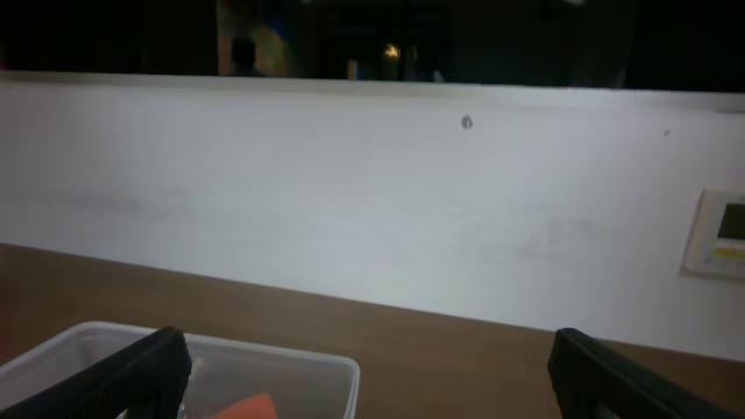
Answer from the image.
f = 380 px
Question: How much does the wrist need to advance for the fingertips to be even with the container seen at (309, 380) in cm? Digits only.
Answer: 20.1

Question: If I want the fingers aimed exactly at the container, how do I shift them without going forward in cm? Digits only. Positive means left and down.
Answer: [6.2, 24.4]

